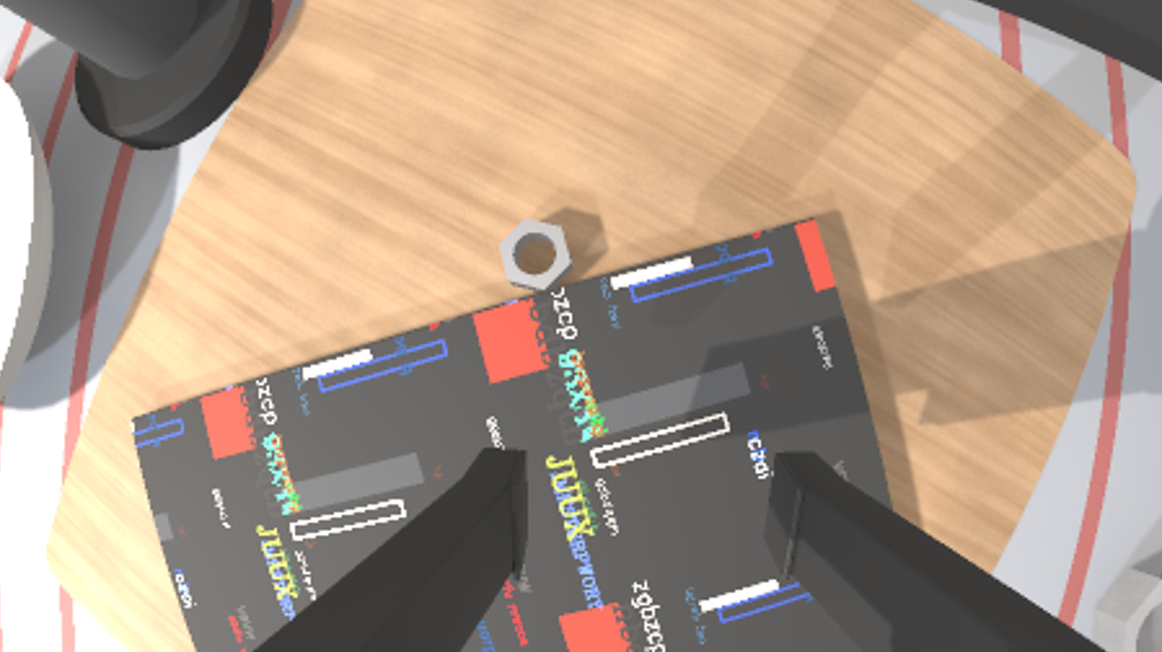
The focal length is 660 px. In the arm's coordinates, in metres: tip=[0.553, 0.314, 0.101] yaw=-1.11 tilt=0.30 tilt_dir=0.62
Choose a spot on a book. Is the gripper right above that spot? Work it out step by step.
Book: pixel (622, 523)
Where the gripper would land: (643, 470)
Error right in the picture ≈ -0.005 m
Error up in the picture ≈ -0.017 m
Picture right, in the arm's axes = (cos(yaw), sin(yaw)) = (cos(-1.11), sin(-1.11)) = (0.445, -0.896)
Picture up, in the arm's axes = (-sin(yaw), cos(yaw)) = (0.896, 0.445)
Move = error right * picture right + error up * picture up = -0.005 * (0.445, -0.896) + (-0.017) * (0.896, 0.445) = (-0.017, -0.003) m
Target = tip + move = (0.553, 0.314) + (-0.017, -0.003) = (0.536, 0.311) m
Length of the move = sqrt((-0.017)^2 + (-0.003)^2) = 0.017 m
Lined up (within 0.02 m)? 0.017 < 0.02, so yes
